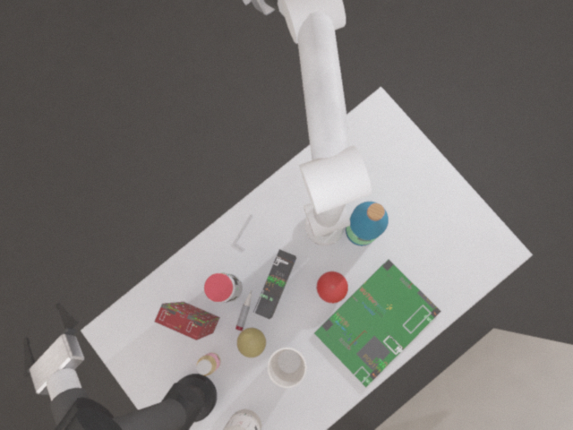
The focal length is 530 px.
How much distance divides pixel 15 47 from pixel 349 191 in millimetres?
2235

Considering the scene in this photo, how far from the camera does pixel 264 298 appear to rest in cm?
115.4

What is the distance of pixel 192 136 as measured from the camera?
2255 mm

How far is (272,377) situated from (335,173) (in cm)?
61.0

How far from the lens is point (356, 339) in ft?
3.95

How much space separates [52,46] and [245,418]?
194.4 cm

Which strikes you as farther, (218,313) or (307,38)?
(218,313)

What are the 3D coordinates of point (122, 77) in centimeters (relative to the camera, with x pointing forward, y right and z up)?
(230.9, -71.5, 59.8)

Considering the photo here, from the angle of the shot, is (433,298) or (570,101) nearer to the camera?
(433,298)

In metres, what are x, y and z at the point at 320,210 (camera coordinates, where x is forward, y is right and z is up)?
(0.685, 0.044, 0.005)

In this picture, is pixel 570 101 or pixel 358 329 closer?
pixel 358 329

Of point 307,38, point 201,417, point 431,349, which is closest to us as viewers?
point 307,38

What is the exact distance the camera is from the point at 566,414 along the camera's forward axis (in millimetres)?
1170

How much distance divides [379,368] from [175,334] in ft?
1.56

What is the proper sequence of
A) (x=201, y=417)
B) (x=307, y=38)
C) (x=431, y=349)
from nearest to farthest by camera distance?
1. (x=307, y=38)
2. (x=201, y=417)
3. (x=431, y=349)

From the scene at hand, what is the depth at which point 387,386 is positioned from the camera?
207.2 cm

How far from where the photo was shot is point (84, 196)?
224.2 centimetres

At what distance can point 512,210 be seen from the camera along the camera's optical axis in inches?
84.36

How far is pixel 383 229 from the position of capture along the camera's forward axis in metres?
1.05

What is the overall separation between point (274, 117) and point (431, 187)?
1121mm

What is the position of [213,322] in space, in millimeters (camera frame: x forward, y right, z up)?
(1176, -162, -239)

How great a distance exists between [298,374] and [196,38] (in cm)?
165.7

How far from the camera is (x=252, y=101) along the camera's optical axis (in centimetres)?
226.3
